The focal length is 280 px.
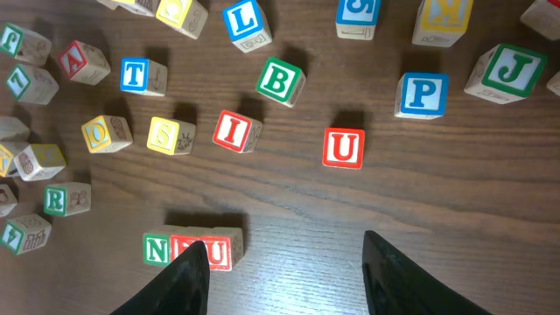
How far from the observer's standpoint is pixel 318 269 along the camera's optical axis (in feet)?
0.85

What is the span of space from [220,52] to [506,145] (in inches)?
10.07

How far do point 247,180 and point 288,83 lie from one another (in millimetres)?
100

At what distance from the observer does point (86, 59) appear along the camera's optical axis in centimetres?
27.9

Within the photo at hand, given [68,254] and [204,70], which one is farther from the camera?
[68,254]

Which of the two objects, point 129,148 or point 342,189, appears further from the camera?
point 129,148

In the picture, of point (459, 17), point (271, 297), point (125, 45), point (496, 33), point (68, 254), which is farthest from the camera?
point (68, 254)

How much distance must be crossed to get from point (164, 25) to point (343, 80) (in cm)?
19.1

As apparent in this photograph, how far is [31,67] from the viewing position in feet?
1.02

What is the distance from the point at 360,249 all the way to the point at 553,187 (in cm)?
15.1

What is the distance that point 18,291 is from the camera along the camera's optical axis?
14.05 inches

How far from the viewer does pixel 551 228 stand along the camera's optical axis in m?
0.21

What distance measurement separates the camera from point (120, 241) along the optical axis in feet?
1.03

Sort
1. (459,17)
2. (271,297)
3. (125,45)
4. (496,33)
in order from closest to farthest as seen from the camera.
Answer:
(459,17), (496,33), (271,297), (125,45)

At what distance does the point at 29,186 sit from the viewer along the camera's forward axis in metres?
0.34

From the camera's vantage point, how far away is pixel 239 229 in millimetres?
272

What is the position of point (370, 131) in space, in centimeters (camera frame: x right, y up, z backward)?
(8.0, 2.1, -24.2)

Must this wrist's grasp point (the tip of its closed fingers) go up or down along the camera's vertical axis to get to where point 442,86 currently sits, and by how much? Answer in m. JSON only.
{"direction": "up", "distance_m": 0.085}

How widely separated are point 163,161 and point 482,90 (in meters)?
0.29

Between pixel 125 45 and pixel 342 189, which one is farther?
pixel 125 45

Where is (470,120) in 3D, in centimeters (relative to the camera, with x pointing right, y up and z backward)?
(15.3, 2.8, -22.3)

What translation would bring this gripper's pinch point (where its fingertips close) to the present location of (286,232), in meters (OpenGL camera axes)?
(0.009, -0.036, -0.170)

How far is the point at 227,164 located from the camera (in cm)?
27.7

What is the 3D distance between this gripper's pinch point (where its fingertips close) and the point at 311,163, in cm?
16.7

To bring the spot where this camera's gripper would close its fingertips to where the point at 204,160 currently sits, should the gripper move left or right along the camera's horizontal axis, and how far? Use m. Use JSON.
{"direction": "left", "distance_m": 0.072}

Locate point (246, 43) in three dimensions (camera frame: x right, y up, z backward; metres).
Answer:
(-0.027, 0.099, -0.248)

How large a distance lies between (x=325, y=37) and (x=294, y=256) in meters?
0.20
